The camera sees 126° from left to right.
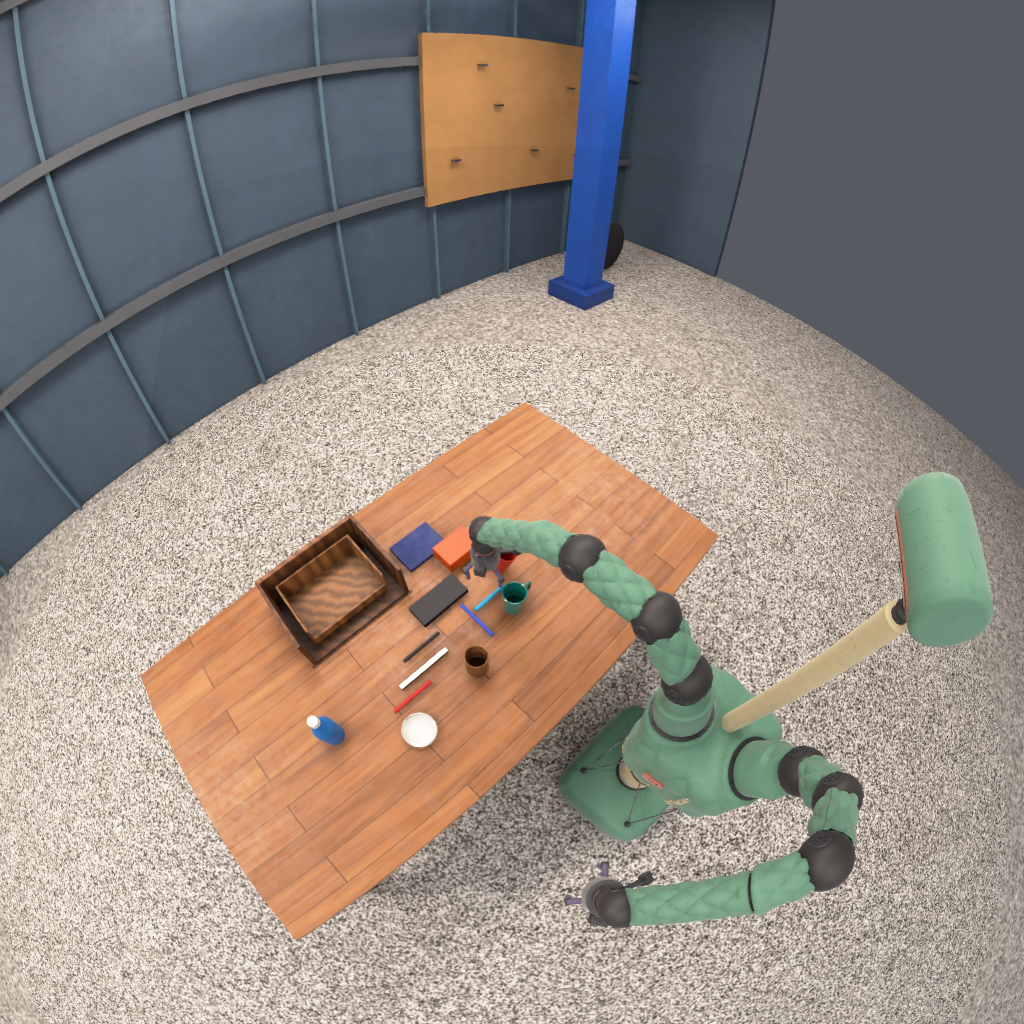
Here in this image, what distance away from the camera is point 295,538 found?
2519 millimetres

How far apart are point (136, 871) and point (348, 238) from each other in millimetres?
4464

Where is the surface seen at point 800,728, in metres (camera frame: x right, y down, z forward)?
(1.475, 1.107, 1.891)

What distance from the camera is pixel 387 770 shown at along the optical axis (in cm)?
110.4

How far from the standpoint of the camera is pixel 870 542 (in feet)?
8.553

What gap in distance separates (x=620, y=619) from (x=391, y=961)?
1.750 m

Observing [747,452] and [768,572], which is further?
[747,452]

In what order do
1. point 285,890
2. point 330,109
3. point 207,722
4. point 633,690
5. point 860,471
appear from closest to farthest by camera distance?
1. point 285,890
2. point 207,722
3. point 633,690
4. point 330,109
5. point 860,471

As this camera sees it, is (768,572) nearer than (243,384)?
Yes

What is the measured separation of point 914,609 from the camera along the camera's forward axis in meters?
0.374

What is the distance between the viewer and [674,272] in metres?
4.996

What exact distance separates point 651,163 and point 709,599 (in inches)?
212.75

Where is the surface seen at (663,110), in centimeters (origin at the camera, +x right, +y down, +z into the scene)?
(182.4, -483.5, 393.9)

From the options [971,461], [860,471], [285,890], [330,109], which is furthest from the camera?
[971,461]

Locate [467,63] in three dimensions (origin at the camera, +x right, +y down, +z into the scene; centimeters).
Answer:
(-36.5, -367.9, 255.7)

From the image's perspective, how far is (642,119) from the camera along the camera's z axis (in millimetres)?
4199

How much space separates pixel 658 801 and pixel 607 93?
15.099 ft

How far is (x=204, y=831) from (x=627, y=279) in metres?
5.930

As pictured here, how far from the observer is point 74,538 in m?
2.413

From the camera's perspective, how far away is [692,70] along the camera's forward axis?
3324 millimetres

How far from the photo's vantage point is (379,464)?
288.1 centimetres

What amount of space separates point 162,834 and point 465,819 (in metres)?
1.549

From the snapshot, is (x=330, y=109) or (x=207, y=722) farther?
(x=330, y=109)
